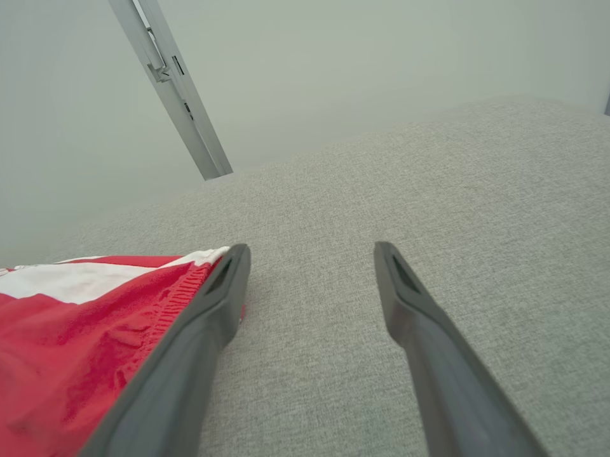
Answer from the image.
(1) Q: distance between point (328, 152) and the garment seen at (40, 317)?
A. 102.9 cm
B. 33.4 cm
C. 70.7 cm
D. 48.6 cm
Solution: B
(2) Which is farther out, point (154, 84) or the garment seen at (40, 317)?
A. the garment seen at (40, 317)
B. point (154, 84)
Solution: B
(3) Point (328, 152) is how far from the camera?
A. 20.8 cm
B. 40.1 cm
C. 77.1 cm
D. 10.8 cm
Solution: B
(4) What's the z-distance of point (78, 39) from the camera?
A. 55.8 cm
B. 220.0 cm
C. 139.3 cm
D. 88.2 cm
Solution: A
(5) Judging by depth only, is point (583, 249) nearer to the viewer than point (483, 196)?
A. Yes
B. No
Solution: A
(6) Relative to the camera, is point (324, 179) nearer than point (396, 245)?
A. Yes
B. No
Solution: B
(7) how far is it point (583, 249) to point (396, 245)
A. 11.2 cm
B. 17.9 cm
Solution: A
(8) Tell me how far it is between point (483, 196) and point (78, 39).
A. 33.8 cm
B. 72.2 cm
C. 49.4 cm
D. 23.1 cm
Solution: B
